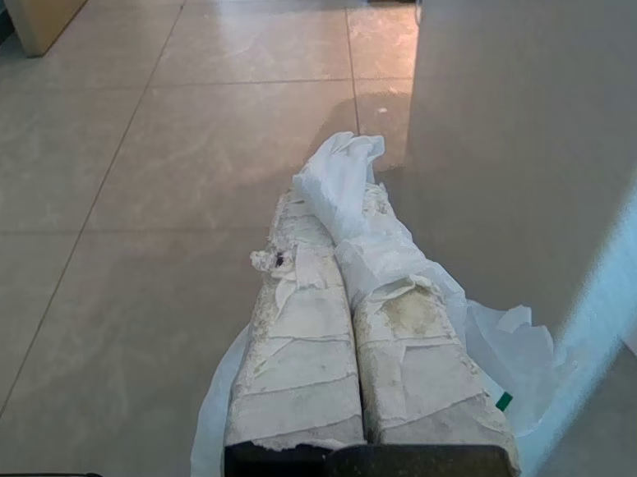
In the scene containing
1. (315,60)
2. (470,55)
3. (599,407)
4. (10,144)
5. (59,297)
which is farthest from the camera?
(315,60)

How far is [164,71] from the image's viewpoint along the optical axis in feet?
5.28

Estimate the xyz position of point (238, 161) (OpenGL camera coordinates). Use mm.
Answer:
(-196, 188, -1284)

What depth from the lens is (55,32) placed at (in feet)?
5.80

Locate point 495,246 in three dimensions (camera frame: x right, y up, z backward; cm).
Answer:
(15.9, -0.7, -49.1)

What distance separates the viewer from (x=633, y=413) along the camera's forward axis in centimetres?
83.1

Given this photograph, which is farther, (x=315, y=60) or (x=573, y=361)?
(x=315, y=60)

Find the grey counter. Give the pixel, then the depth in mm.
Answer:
(503, 132), 453 mm

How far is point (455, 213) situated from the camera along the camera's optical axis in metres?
0.63

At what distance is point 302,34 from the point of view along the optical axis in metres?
1.76

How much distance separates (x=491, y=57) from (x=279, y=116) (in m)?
0.99

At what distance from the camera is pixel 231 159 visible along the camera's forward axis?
4.213 ft

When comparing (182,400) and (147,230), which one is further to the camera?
(147,230)

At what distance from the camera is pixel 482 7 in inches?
19.59

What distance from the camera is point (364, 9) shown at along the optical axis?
1889 mm

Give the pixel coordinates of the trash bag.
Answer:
(366, 243)

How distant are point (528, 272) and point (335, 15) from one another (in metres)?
1.67

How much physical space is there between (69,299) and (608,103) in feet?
3.16

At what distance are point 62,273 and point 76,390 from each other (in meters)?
0.28
